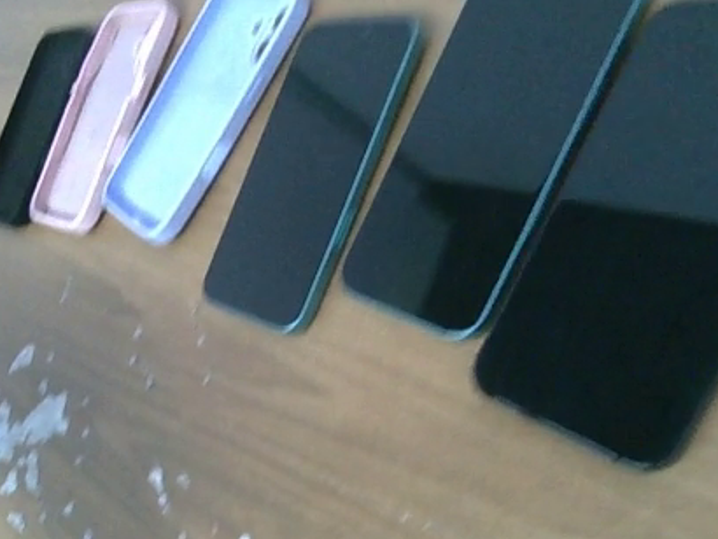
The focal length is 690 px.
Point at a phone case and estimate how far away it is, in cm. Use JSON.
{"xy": [123, 60], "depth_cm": 44.4}
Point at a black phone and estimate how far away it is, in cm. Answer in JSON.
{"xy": [711, 156], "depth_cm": 20.6}
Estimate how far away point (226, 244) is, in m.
0.332
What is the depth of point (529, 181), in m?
0.241
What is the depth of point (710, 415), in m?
0.196
